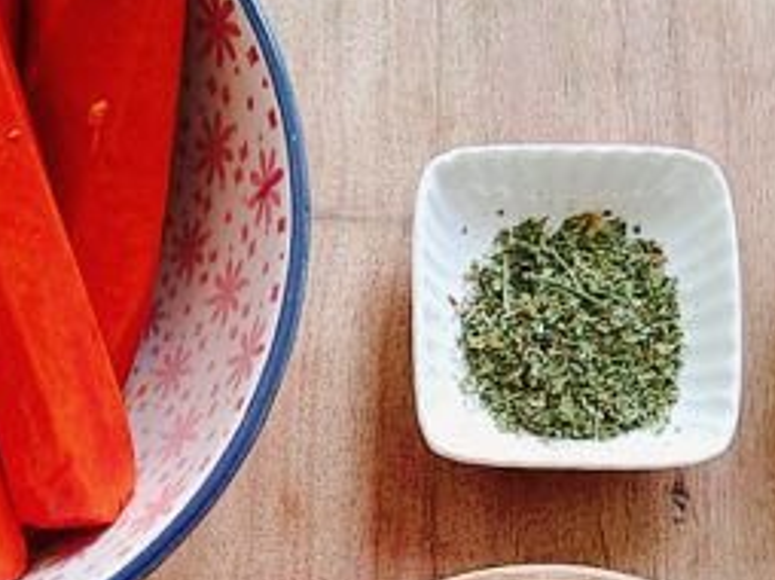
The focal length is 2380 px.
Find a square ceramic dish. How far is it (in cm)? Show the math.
Pixel: (562, 193)
Edges: (413, 239), (742, 343)
Size in pixels = √((742 - 413)² + (343 - 239)²) = 345 px
Real size ≈ 6.7 cm
Distance from the camera = focal length × real size / size in pixels = 2380 × 6.7 / 345 = 46.2 cm
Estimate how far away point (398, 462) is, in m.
0.46
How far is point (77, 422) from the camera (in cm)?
39.6
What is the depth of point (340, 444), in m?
0.46
